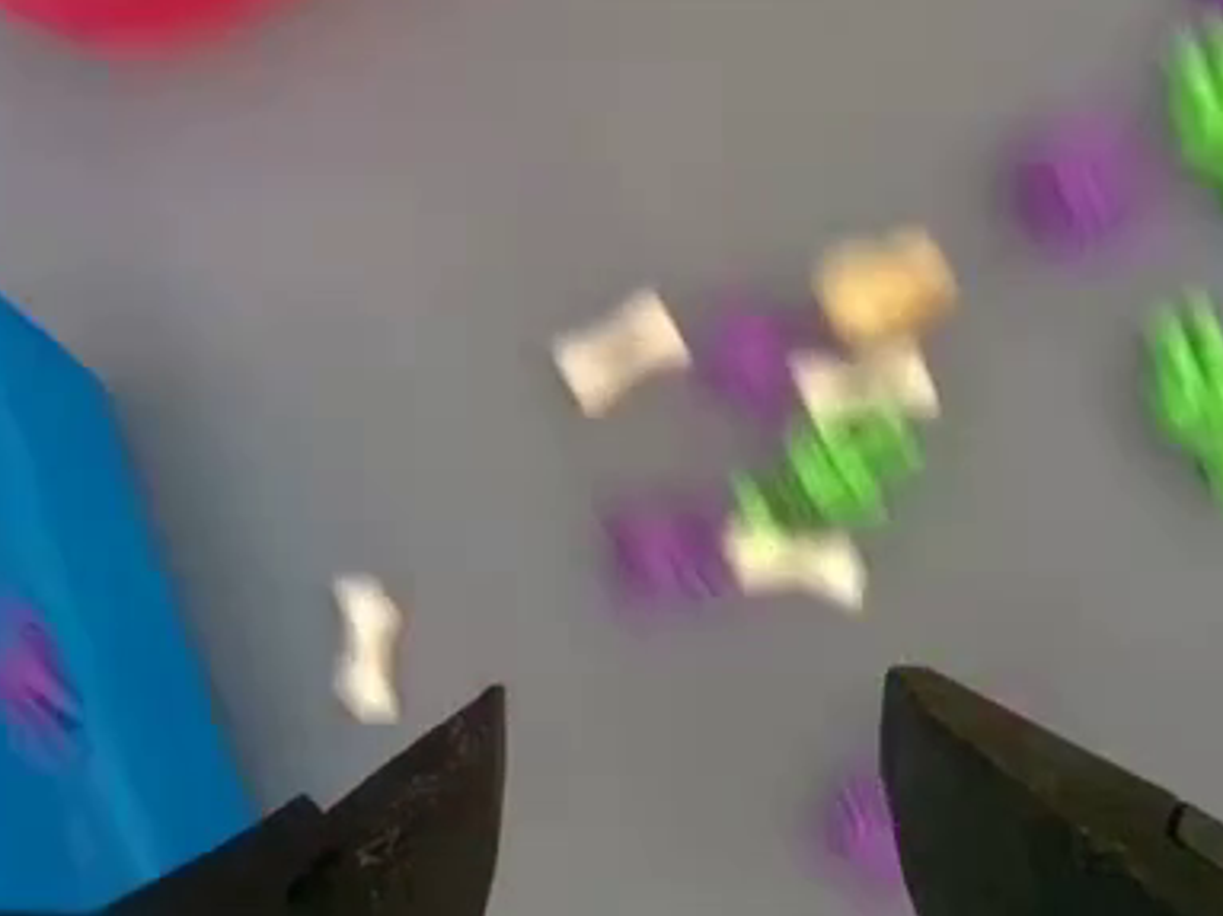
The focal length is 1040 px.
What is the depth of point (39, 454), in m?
0.176
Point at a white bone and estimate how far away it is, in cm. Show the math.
Location: (627, 346)
Opposite edges: (565, 383), (674, 322)
Size in pixels = √((674 − 565)² + (383 − 322)²) = 125 px
Actual size ≈ 2.5 cm
Distance from the camera = focal length × actual size / size in pixels = 1040 × 2.5 / 125 = 20.8 cm
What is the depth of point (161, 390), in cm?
22.4
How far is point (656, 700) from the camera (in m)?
0.205
